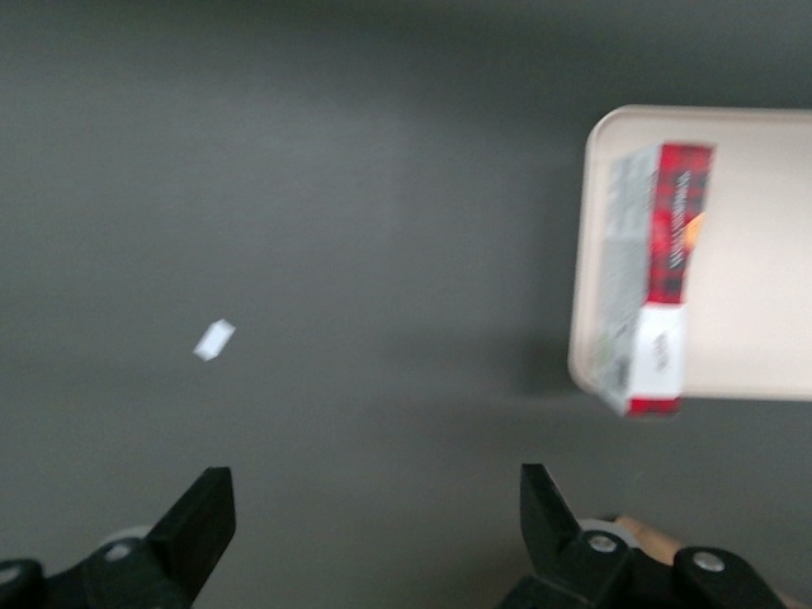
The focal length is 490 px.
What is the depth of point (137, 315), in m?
0.481
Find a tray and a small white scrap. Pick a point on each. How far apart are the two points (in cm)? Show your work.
Tray: pixel (747, 254), depth: about 46.5 cm
Small white scrap: pixel (213, 339), depth: about 48.4 cm
Difference in the image plane: about 52.1 cm
Depth difference = 48.4 - 46.5 = 1.9 cm
Straight-line distance = sqrt(difference in the image plane^2 + depth difference^2) = sqrt(52.1^2 + 1.9^2) = 52.1 cm
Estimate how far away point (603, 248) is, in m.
0.464
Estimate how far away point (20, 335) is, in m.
0.486
